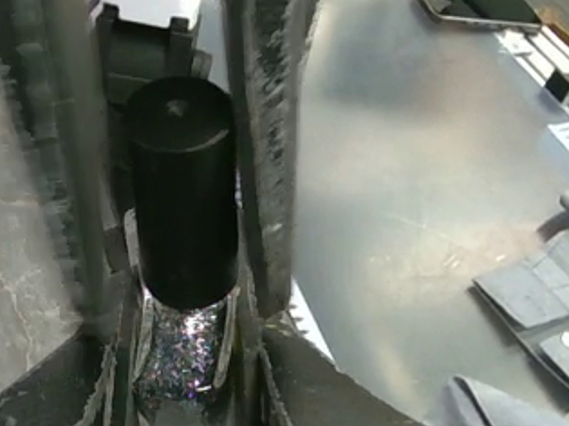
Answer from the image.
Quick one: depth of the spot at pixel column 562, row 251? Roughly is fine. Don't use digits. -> sixty-one centimetres
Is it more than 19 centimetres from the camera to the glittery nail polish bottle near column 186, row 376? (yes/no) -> no
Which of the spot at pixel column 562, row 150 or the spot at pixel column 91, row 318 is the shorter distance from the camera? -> the spot at pixel column 91, row 318
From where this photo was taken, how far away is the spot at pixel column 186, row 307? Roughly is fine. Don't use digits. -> eleven centimetres
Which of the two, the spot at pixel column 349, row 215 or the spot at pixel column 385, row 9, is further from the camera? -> the spot at pixel column 385, row 9
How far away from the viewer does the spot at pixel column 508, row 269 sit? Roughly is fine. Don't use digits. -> fifty-eight centimetres
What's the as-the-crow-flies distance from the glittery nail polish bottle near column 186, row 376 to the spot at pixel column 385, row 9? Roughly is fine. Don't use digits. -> seventy-nine centimetres
